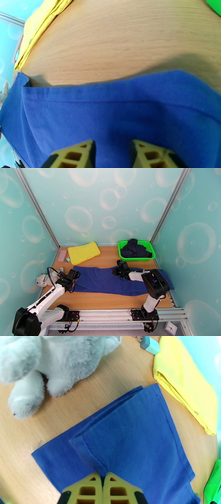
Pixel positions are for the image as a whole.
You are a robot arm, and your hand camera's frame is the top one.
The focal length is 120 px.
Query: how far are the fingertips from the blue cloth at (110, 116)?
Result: Distance from the fingertips to the blue cloth at (110, 116): 0.028 m.
